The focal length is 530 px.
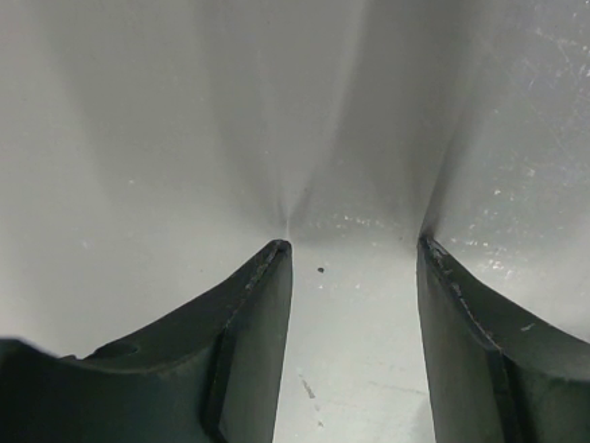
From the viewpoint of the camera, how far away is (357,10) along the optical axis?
0.330 feet

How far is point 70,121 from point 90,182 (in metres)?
0.02

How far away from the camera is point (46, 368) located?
0.141ft

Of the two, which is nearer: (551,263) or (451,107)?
(451,107)

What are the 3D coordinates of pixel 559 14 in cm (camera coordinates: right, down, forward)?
(5.0, -3.9, 9.2)

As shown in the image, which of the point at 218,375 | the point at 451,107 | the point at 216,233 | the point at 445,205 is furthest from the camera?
the point at 216,233

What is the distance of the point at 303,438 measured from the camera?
0.27 m

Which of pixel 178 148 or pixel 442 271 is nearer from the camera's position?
pixel 442 271

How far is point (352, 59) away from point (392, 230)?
54 millimetres

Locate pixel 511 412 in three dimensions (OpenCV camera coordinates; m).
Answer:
(0.025, 0.022, 0.060)

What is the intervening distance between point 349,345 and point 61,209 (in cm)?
10.8

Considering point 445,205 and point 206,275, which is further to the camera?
point 206,275

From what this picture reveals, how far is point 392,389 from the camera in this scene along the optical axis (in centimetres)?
21.4

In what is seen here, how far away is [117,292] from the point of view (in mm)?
201

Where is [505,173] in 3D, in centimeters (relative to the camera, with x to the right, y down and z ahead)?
(5.1, -1.2, 12.2)

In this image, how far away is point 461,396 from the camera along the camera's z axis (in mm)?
89

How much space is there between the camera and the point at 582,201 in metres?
0.12

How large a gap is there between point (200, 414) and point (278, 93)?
0.07 meters

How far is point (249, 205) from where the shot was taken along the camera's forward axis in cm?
15.1

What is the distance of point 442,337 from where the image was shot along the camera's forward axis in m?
0.11

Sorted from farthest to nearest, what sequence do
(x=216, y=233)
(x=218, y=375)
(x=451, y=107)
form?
(x=216, y=233)
(x=451, y=107)
(x=218, y=375)

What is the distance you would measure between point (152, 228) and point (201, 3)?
0.263ft
